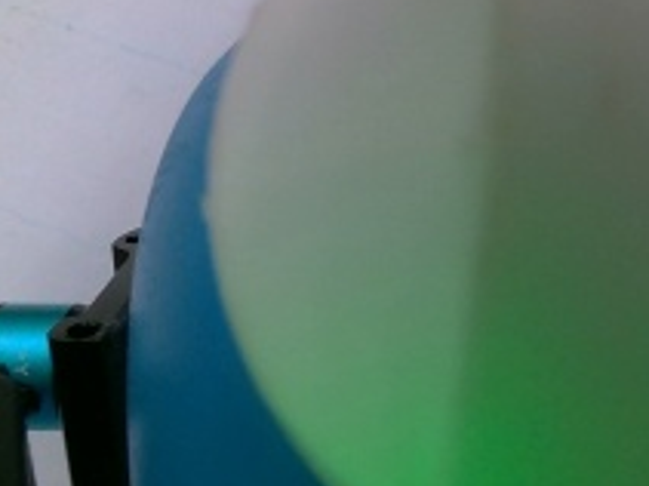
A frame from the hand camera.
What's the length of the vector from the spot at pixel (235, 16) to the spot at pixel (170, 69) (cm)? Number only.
3.2
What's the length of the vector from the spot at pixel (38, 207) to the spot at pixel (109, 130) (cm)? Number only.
3.6
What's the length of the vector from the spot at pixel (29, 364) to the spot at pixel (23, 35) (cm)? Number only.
19.5
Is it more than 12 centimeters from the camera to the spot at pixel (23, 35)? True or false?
true
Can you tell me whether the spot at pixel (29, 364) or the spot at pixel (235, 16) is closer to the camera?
spot at pixel (29, 364)
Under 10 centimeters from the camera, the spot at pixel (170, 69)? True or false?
false
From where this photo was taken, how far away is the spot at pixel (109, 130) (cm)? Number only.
23.3
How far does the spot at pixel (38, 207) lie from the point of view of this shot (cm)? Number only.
22.3
